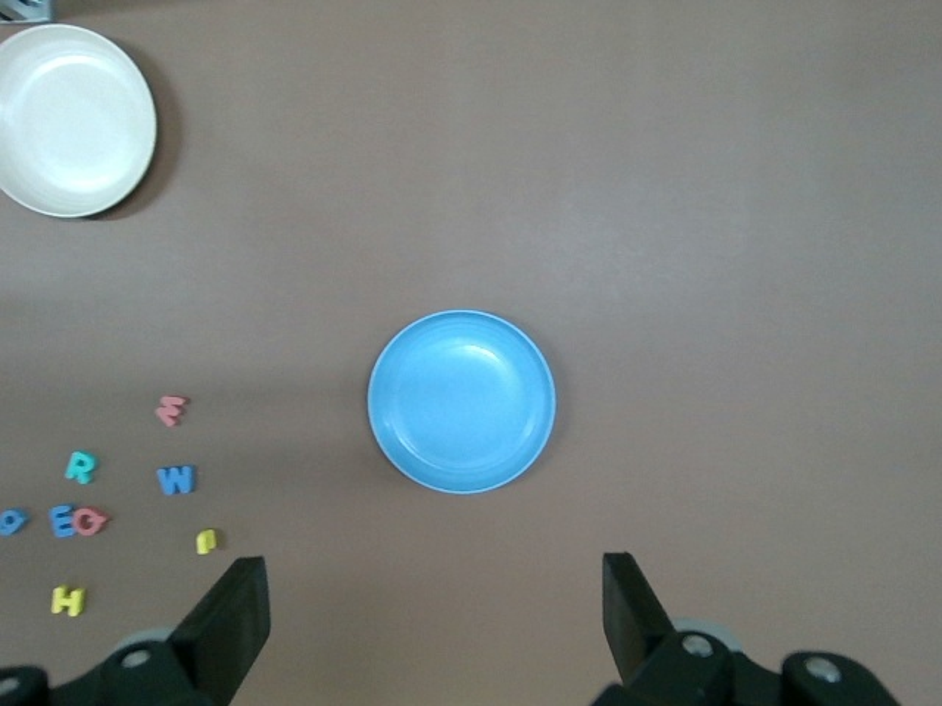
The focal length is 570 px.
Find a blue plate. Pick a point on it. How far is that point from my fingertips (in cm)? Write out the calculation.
Where the fingertips would meet: at (436, 562), depth ≈ 16.4 cm
Blue plate: at (461, 402), depth ≈ 62.3 cm
Forward = object depth − fingertip depth = 62.3 − 16.4 = 45.9 cm
Right of the fingertips ≈ -0.3 cm
Down from the fingertips ≈ -0.8 cm
Distance = √(forward² + right² + down²) = √(45.9² + (-0.3)² + (-0.8)²) = 45.9 cm
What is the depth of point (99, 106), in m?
0.62
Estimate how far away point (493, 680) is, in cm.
65.7
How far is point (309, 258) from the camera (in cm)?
62.5
